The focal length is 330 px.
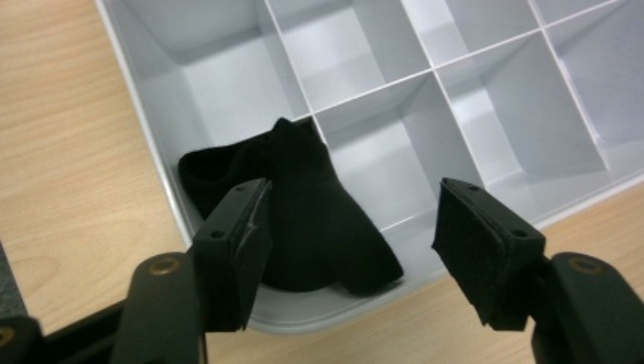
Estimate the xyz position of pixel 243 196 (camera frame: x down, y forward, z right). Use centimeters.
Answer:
(0.4, 8.7, -2.1)

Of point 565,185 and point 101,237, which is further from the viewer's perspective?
point 101,237

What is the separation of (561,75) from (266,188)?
0.159 m

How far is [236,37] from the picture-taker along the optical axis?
19.8cm

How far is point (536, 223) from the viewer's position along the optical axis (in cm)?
12.7

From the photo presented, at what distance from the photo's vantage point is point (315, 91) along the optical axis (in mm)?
205

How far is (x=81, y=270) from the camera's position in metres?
0.184

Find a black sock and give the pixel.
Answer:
(304, 208)

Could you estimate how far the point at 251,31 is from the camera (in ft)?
0.654

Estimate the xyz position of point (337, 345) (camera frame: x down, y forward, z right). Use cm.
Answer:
(9.6, 19.3, 0.9)

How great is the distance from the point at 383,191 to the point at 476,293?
12.3 centimetres

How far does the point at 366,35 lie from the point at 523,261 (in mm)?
178

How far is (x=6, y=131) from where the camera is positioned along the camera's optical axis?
0.607ft

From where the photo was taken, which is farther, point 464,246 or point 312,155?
point 312,155

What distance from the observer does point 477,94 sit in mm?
214

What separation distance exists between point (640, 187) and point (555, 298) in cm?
23.8

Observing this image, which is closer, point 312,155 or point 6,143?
point 312,155

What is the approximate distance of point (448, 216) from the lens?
0.303 feet
